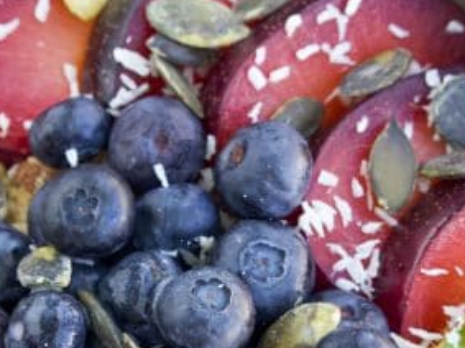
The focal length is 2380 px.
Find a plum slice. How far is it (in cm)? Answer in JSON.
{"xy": [334, 50], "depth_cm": 35.3}
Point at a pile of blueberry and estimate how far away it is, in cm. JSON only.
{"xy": [166, 335], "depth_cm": 32.9}
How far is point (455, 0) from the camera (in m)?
0.371
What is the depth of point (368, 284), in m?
0.347
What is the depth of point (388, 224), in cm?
34.9
